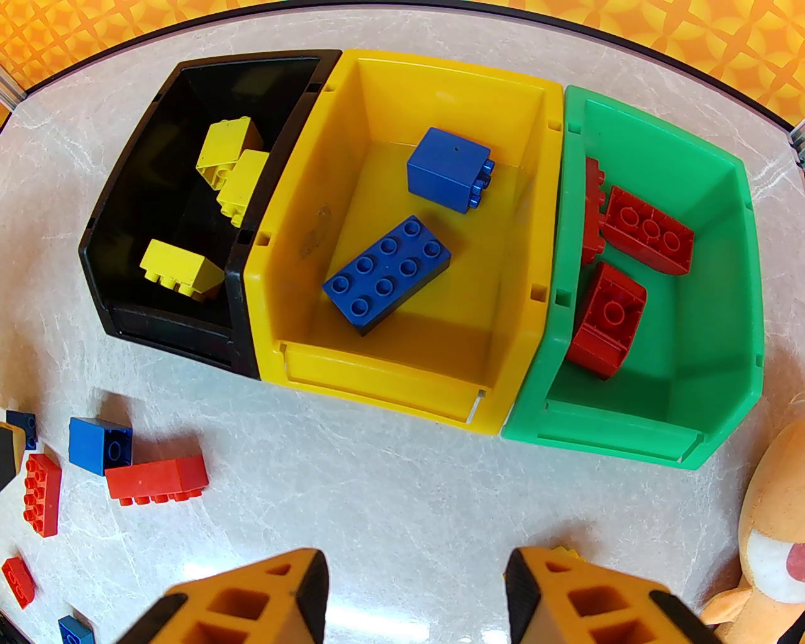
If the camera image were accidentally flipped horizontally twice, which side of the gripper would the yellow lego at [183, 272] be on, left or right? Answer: left
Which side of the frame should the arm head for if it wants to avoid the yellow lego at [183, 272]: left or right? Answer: right
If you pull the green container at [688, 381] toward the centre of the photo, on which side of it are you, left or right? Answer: left
